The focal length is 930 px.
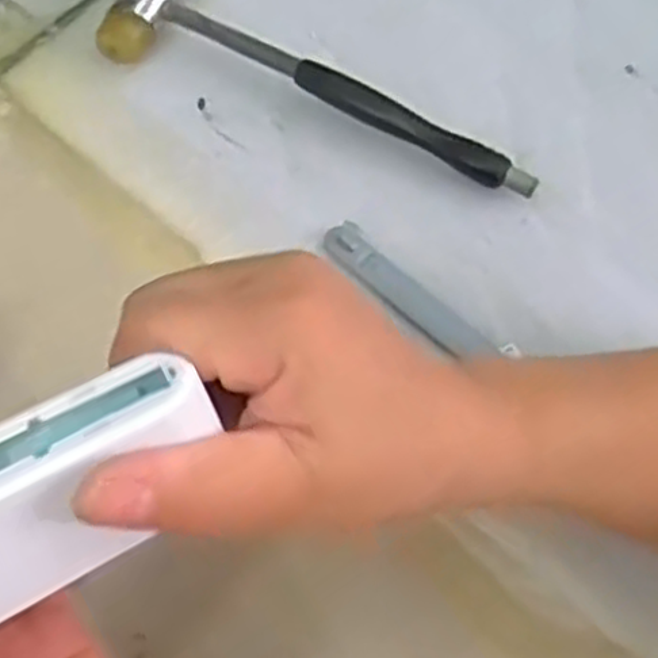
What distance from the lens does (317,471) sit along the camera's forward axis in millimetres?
233

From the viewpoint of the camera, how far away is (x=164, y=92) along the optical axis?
0.44 meters

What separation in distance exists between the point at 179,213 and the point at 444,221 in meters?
0.12

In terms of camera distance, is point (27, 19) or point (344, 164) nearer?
point (344, 164)

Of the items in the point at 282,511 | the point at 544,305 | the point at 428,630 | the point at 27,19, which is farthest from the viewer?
the point at 27,19

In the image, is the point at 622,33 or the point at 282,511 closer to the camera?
the point at 282,511

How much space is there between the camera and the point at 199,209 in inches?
16.50

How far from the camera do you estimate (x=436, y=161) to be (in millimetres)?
406

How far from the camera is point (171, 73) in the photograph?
440 mm

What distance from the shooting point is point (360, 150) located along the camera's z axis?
41.4 cm

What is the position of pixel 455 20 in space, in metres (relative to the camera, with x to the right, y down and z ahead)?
(0.063, -0.152, 0.446)

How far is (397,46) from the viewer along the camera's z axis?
0.44 meters

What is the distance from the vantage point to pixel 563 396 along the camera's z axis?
0.941ft

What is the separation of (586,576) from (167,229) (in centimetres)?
22.6

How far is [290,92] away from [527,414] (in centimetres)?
22.2

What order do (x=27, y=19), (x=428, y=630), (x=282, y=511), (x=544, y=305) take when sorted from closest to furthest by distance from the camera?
(x=282, y=511) → (x=428, y=630) → (x=544, y=305) → (x=27, y=19)

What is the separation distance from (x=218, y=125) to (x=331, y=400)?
0.777ft

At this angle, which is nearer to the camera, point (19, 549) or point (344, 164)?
point (19, 549)

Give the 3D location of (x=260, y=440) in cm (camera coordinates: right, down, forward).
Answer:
(-1.7, 2.7, 23.0)

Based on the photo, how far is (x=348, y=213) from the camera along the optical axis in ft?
1.35

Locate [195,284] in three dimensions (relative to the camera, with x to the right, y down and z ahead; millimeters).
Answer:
(-35, -12, 247)

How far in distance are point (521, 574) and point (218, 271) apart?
0.600ft

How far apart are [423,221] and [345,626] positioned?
0.17 m
